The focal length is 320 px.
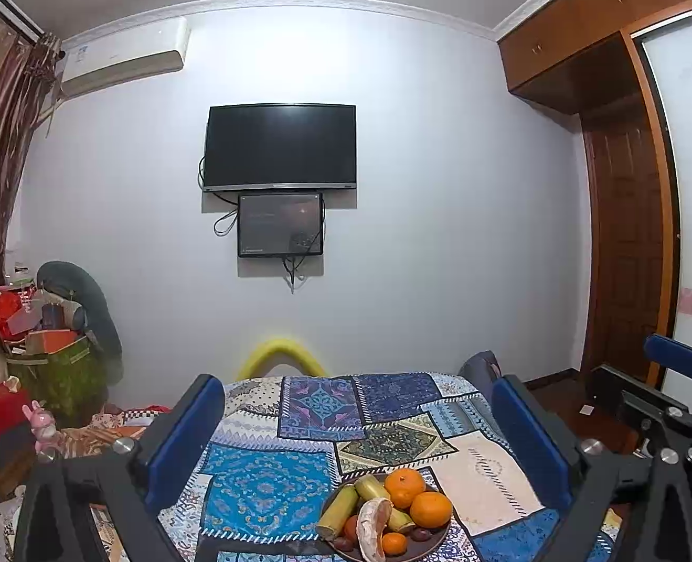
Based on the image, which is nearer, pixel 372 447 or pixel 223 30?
pixel 372 447

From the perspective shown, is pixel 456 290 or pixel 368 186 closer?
pixel 368 186

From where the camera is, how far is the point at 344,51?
1.480 m

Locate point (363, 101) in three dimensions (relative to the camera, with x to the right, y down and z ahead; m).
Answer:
(0.084, -0.958, 1.530)

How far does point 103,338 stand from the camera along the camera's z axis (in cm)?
126.8

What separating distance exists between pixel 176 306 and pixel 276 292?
0.524 m

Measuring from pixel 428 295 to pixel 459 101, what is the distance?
3.863 ft

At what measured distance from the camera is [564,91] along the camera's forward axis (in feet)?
4.814

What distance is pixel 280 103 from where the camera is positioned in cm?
139.6

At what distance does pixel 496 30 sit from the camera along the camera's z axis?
1549 millimetres

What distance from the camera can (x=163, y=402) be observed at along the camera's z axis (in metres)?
1.471

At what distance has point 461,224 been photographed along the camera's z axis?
1.691 metres

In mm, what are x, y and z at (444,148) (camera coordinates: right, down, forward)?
(540, -744, 1632)

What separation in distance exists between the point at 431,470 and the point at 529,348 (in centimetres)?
173.8

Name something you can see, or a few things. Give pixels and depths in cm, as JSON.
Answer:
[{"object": "patchwork cloth", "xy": [264, 487], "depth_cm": 46.8}]

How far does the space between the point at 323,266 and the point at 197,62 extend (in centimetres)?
136.1

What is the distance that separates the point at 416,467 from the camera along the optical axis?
533mm

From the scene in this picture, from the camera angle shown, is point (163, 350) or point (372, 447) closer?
point (372, 447)
